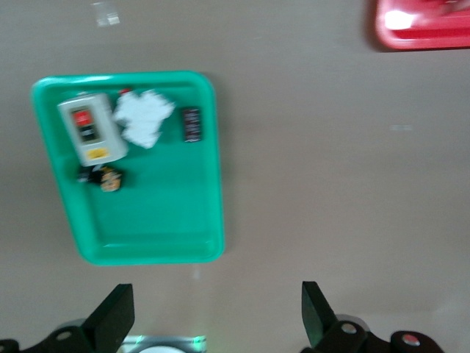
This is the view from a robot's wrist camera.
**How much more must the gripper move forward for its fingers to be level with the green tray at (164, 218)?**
Approximately 35.4 centimeters

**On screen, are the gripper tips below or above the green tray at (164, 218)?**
Below

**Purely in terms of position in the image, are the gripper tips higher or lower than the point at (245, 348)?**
Higher

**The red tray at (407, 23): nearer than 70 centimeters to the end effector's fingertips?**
Yes

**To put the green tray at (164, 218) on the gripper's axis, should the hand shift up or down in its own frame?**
Down

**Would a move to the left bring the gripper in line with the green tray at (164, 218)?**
Yes

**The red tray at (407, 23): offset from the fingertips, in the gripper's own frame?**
Right by 25.1 centimeters, up by 26.2 centimeters and forward by 26.1 centimeters

